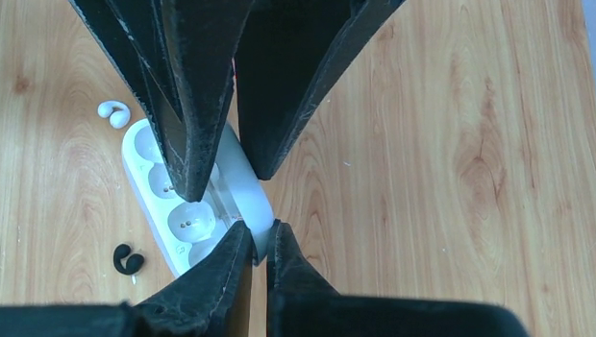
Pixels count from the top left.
Taking depth into account, pixel <310, 27> and pixel <182, 24> are 43 mm apart.
From the lens, pixel <182, 24> is about 68 mm away.
Measured from the camera, pixel <285, 126> is 122 mm away.
Pixel <30, 251> is at a depth of 328 mm.
Checking pixel <310, 27> against pixel <360, 152>, the farther from the camera turns out to be pixel <360, 152>.
The range from the camera to pixel <125, 183> is 355 mm.
The estimated distance from pixel <360, 152> to pixel <285, 126> is 291 mm.
The 3D distance between pixel <30, 251> and pixel <125, 183> comes to 95 mm.
